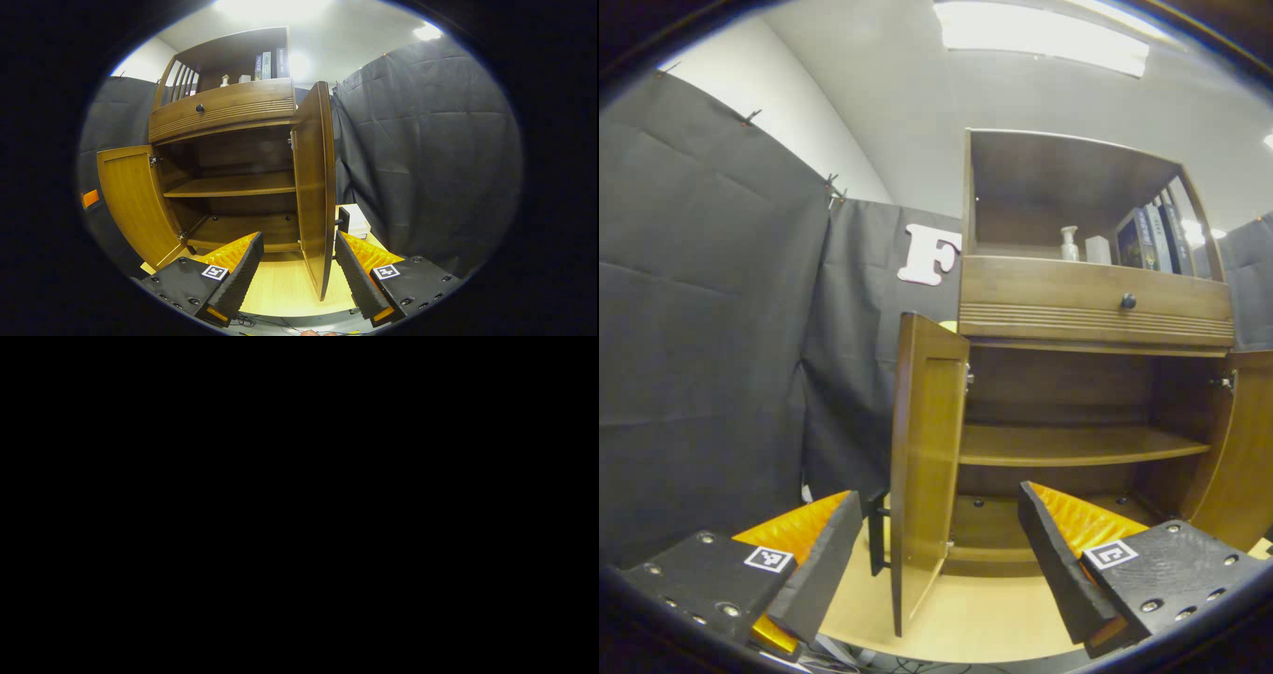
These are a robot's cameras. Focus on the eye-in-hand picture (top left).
depth of the surface at (419, 230)
A rough figure will do.
19 inches
Work out how far the surface at (259, 70) is from the camera's viewpoint. A rough figure will do.
14 inches
Is the surface at (277, 83) more distant from the camera than 8 inches?
Yes
